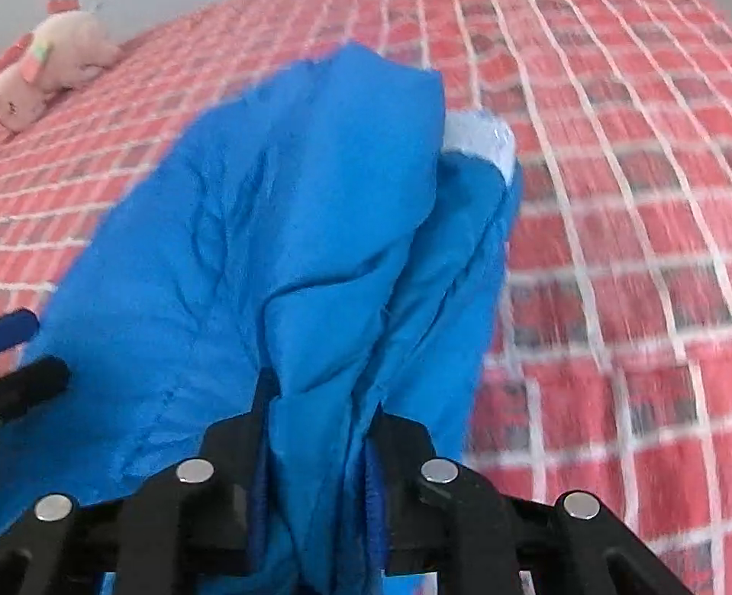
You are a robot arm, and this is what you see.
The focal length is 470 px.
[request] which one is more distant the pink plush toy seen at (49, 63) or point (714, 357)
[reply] pink plush toy seen at (49, 63)
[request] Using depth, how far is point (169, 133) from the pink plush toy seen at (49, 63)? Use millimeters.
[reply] 432
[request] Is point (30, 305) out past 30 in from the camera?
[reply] No.
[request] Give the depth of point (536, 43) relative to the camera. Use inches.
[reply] 15.4
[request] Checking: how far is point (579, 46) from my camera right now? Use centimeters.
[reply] 37.6
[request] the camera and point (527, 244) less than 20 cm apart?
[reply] No.
